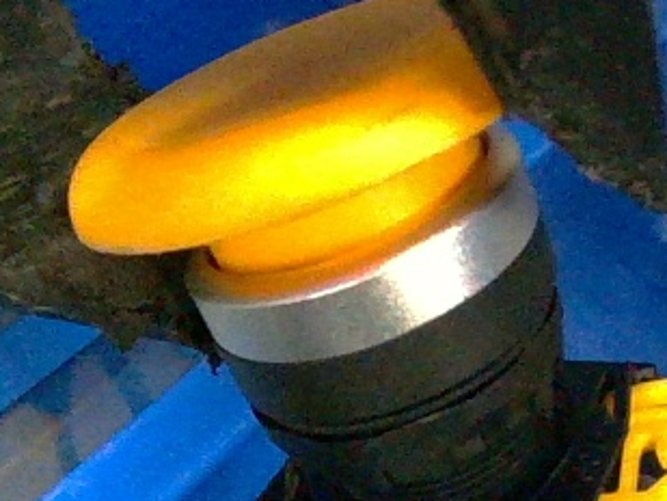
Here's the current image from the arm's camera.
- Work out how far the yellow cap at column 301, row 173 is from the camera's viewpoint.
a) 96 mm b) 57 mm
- b) 57 mm
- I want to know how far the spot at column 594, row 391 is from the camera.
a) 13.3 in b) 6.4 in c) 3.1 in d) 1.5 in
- c) 3.1 in
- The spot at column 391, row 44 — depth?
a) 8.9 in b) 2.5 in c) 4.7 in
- b) 2.5 in
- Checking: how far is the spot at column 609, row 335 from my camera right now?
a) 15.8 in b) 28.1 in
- a) 15.8 in
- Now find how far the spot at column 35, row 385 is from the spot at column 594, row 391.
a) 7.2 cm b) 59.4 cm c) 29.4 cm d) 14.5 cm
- c) 29.4 cm
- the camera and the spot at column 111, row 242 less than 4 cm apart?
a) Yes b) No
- b) No
